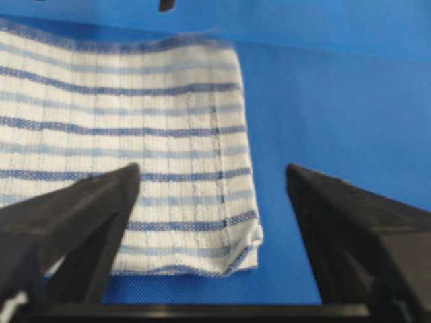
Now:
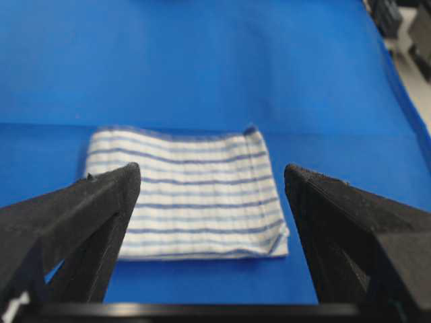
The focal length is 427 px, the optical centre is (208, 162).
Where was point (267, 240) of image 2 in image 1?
[224, 247]
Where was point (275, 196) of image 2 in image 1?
[248, 165]
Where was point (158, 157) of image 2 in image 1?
[48, 80]
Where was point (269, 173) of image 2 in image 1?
[241, 123]
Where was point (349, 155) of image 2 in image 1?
[369, 94]
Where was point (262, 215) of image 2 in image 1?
[222, 199]
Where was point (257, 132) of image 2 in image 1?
[230, 48]
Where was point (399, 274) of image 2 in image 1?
on the gripper
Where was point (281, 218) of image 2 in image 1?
[253, 208]
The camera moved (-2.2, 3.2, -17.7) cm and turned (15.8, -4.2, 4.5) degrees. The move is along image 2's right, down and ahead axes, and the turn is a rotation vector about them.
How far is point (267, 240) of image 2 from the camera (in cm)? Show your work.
Same point in image 1: (224, 247)
Lens distortion: small
With the camera's turn undone = (224, 247) rotated by (-15.8, 4.2, -4.5) degrees = (271, 378)
Parallax in y = 378 - 240 = 138 px
Pixels from centre = 378 - 162 = 216 px
Depth = (focal length * move down - pixels from centre * move ahead) / parallax = (427 * 3.2 - 216 * (-17.7)) / 138 = (1366.4 - (-3823.2)) / 138 = 5189.6 / 138 = 37.6 cm
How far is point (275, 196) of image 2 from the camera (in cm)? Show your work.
Same point in image 1: (248, 165)
Lens distortion: small
With the camera's turn undone = (248, 165) rotated by (-15.8, 4.2, -4.5) degrees = (287, 282)
Parallax in y = 282 - 196 = 86 px
Pixels from centre = 282 - 162 = 120 px
Depth = (focal length * move down - pixels from centre * move ahead) / parallax = (427 * 3.2 - 120 * (-17.7)) / 86 = (1366.4 - (-2124)) / 86 = 3490.4 / 86 = 40.6 cm
